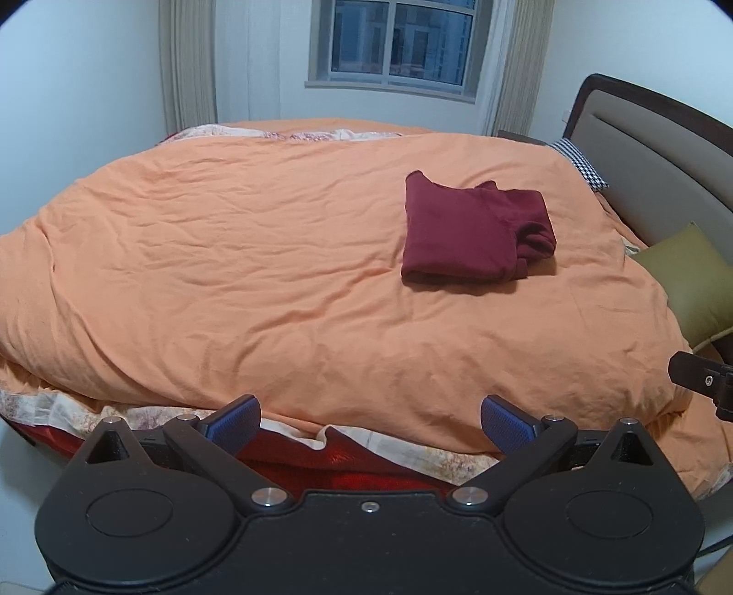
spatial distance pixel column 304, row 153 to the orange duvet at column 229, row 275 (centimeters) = 53.1
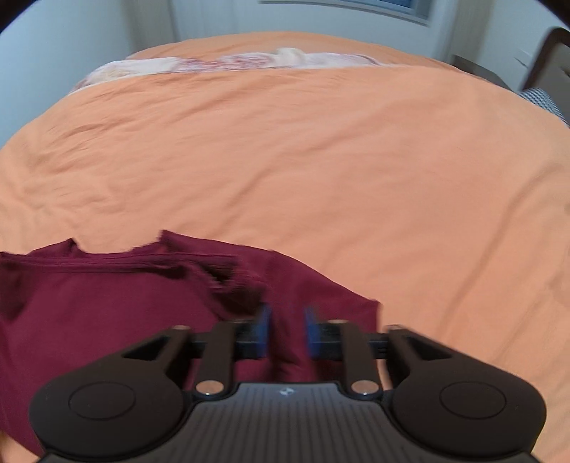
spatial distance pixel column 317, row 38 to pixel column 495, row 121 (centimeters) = 90.6
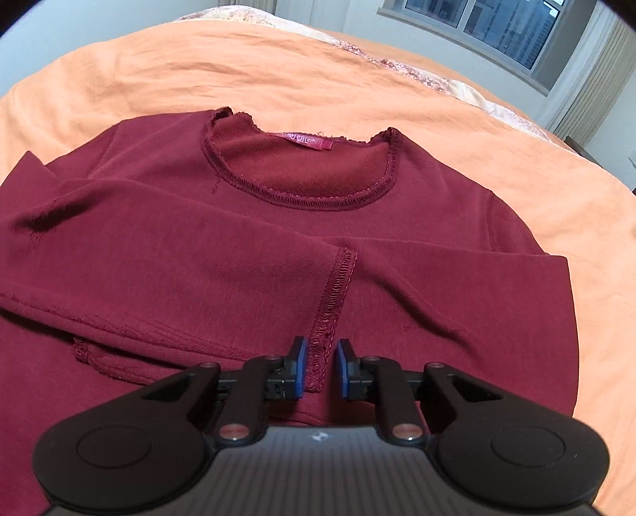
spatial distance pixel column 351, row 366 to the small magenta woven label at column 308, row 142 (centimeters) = 19.5
